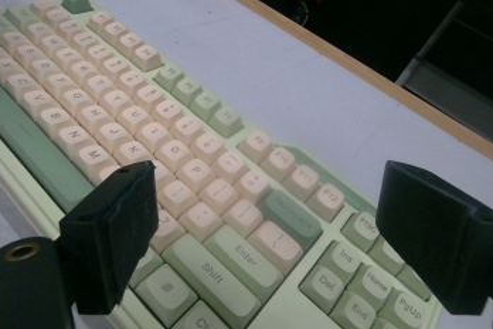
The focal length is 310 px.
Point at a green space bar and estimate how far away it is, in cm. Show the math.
Location: (61, 179)
Endpoints: (12, 149), (37, 126)
Size in pixels = √((37 − 12)² + (149 − 126)²) = 34 px
Real size ≈ 1.7 cm
Depth = focal length × real size ÷ size in pixels = 310 × 1.7 ÷ 34 = 15.5 cm
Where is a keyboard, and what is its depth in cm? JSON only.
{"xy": [269, 264], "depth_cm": 15.3}
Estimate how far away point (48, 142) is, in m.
0.17
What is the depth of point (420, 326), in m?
0.15
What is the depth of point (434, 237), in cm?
7.6
